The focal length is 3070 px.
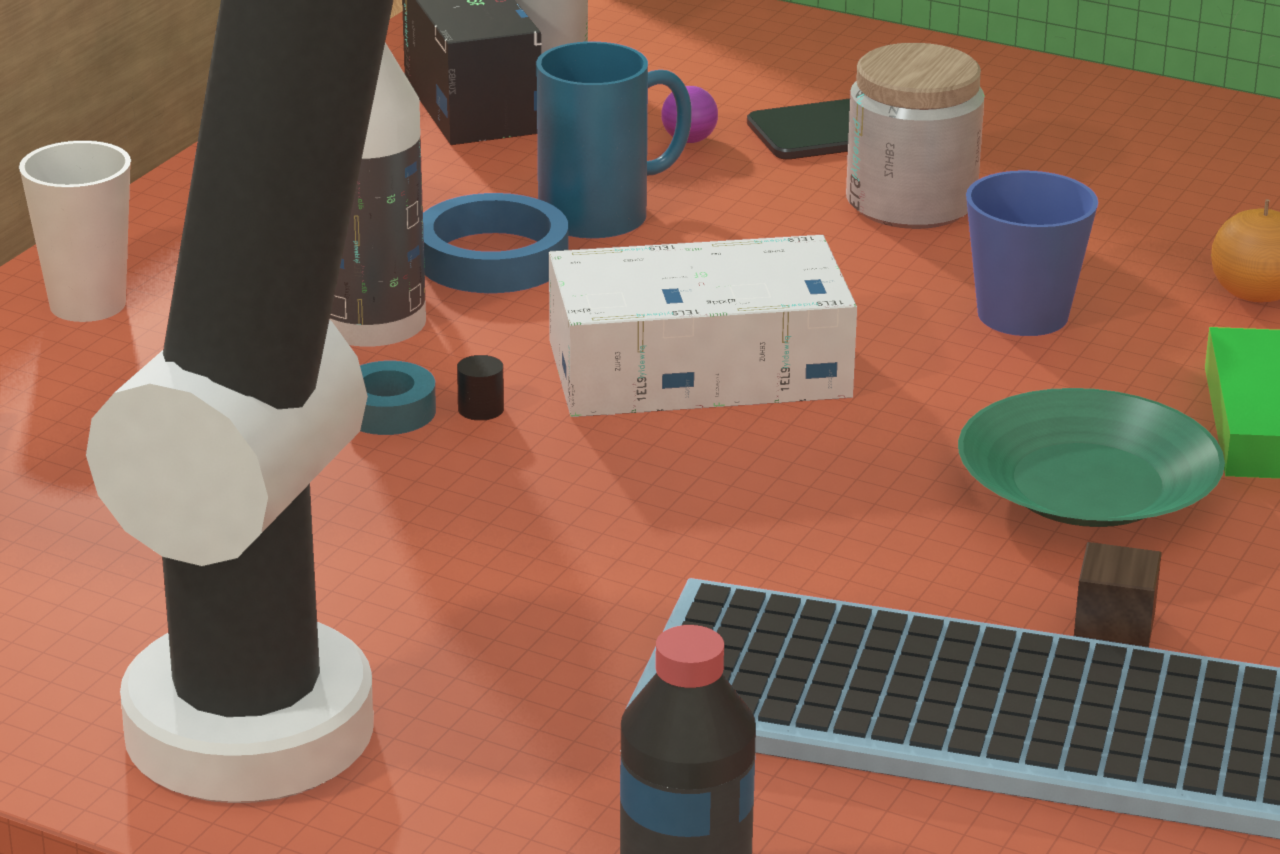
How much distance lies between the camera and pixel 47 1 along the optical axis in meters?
2.222

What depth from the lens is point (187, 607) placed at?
146.0cm

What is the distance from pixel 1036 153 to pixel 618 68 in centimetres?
31.5

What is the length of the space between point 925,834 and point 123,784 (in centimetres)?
38.9

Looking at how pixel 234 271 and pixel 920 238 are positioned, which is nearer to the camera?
pixel 234 271

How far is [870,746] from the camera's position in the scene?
150.2 cm

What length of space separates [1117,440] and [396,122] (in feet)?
1.520

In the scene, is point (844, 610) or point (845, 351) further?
point (845, 351)

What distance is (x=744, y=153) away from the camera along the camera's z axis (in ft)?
7.020

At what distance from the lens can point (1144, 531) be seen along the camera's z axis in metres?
1.706

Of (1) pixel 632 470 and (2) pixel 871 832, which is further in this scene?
(1) pixel 632 470

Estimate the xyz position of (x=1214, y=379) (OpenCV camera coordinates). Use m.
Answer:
(0.341, -0.028, 1.824)

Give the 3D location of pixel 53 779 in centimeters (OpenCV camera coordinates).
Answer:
(-28.6, 17.2, 149.7)

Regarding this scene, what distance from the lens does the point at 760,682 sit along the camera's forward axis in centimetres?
154.4

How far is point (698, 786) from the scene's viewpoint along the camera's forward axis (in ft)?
4.440

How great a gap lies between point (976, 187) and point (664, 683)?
64.4 cm

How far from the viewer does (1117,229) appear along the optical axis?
203.9cm
